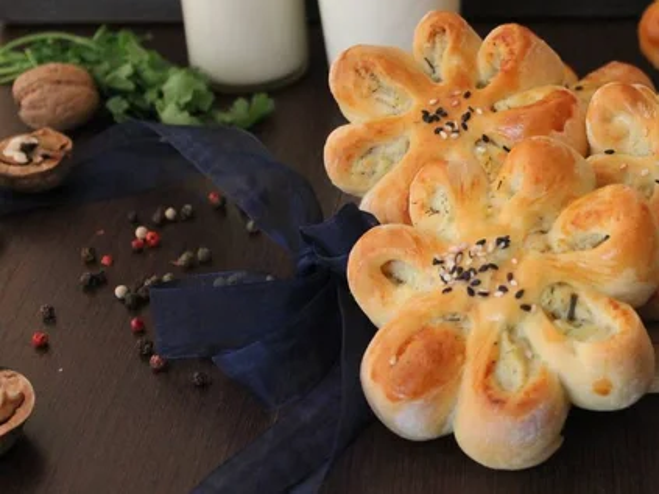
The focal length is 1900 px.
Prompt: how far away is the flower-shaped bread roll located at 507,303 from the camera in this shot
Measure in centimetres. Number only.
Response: 70.3

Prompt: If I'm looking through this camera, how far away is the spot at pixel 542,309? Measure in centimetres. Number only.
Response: 70.5

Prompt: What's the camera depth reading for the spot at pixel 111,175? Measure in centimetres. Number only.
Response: 88.6

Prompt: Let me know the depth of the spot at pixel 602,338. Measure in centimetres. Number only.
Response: 69.6

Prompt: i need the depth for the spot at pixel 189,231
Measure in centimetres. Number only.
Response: 85.4

